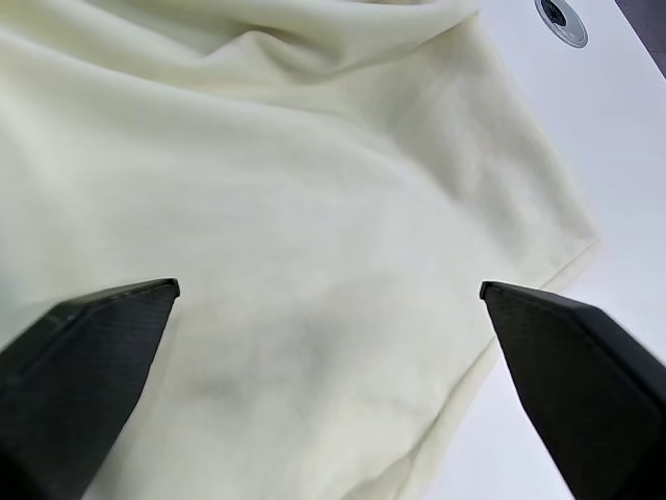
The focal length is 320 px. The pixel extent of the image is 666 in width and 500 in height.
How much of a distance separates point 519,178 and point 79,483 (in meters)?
0.223

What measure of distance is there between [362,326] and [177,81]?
129 mm

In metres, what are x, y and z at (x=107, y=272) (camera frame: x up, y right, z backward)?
(-0.002, -0.076, -0.106)

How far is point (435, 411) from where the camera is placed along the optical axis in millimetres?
131

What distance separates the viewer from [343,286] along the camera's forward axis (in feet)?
0.438

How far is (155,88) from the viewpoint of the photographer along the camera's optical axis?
0.127 meters

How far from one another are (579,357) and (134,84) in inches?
6.59

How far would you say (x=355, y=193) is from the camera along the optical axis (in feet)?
0.494

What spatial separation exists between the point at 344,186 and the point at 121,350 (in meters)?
0.110

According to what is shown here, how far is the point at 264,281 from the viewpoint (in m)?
0.122

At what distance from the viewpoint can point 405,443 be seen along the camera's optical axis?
0.124 m

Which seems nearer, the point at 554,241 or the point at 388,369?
the point at 388,369

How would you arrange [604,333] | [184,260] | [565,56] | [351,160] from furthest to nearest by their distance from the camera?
1. [565,56]
2. [351,160]
3. [184,260]
4. [604,333]

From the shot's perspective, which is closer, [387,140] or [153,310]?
[153,310]

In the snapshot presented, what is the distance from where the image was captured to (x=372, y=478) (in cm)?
11.6

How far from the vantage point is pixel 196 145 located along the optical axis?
0.426 feet

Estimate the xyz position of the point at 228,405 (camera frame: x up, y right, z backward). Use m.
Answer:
(-0.046, -0.035, -0.106)

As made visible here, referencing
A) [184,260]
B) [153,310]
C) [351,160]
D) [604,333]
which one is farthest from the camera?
[351,160]

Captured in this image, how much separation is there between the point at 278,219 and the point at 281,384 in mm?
65

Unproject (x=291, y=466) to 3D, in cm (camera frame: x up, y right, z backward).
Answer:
(-6.6, -1.4, -10.5)

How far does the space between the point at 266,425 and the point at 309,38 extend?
0.585ft

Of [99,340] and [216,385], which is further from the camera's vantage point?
[216,385]

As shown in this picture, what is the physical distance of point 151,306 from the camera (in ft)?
0.283
